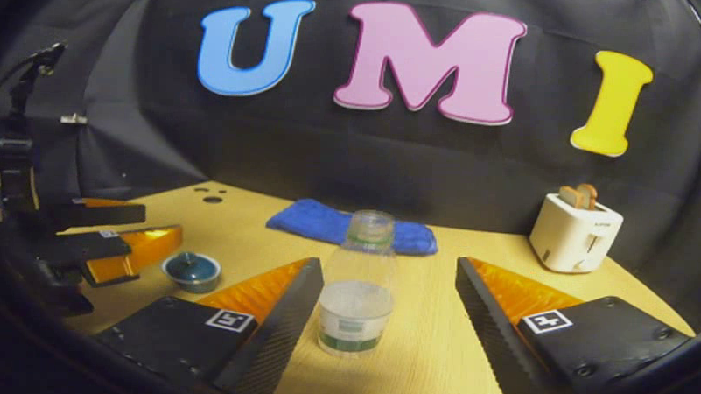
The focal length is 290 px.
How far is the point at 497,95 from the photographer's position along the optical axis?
57.6 cm

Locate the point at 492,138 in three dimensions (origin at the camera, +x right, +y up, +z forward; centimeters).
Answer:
(34.0, 15.9, 62.3)

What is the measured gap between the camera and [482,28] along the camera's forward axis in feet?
1.702

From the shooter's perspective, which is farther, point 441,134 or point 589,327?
point 441,134

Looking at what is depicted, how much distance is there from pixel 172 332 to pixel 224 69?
2.723 feet

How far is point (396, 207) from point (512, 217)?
0.319 metres

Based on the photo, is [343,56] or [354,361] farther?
[343,56]

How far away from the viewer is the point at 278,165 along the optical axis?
2.547 feet

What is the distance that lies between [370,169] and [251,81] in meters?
0.425

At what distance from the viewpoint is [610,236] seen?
0.448m

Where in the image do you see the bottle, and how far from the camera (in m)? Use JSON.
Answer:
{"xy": [357, 286], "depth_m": 0.240}

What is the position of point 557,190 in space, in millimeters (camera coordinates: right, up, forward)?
(549, 14, 629)

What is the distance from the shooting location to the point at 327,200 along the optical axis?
785 mm

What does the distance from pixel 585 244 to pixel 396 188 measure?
48.9cm

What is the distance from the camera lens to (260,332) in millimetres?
80

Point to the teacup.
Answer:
(192, 270)

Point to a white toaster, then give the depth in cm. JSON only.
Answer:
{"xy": [576, 235], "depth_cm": 47.4}

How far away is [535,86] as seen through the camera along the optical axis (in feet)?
1.789

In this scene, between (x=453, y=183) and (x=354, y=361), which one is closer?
(x=354, y=361)

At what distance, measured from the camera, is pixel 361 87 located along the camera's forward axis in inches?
25.44
